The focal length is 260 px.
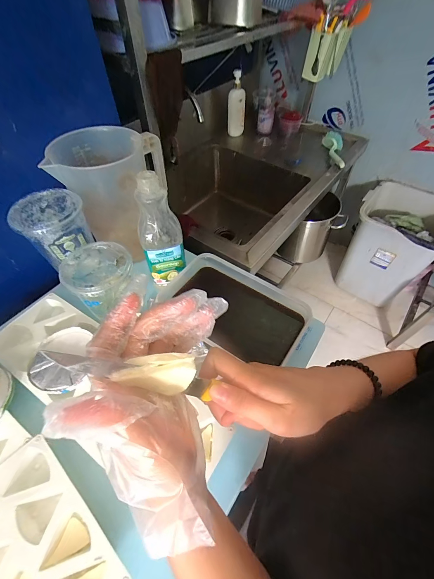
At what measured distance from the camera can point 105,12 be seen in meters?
0.561

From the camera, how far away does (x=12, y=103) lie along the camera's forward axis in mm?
516

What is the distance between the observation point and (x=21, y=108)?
52.6cm

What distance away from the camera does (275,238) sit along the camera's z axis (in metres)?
0.809

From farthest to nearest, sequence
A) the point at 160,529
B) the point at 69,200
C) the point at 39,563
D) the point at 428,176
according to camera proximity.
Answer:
1. the point at 428,176
2. the point at 69,200
3. the point at 39,563
4. the point at 160,529

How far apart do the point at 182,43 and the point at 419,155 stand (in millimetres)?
1203

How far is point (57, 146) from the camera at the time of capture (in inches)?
21.18

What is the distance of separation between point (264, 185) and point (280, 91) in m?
0.618

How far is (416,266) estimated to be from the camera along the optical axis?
4.012 ft

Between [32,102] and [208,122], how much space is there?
79.5 cm

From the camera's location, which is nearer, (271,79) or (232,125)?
(232,125)

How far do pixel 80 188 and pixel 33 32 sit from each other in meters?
0.258

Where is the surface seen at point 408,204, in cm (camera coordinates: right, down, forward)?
(101.1, -44.8, 136.9)

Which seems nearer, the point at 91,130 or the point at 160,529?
the point at 160,529

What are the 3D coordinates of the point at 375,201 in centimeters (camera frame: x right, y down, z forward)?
(86.8, -48.0, 142.4)

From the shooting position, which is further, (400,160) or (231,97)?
(400,160)

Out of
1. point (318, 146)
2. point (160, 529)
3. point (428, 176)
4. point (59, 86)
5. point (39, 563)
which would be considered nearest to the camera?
point (160, 529)

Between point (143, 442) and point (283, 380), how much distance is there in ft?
0.382

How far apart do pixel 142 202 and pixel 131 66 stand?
35.5cm

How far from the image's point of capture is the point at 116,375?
159mm

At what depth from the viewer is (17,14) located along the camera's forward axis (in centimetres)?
43.2

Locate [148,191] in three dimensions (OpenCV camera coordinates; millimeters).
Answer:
(-112, -159, 432)

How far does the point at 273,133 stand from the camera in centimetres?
124.0
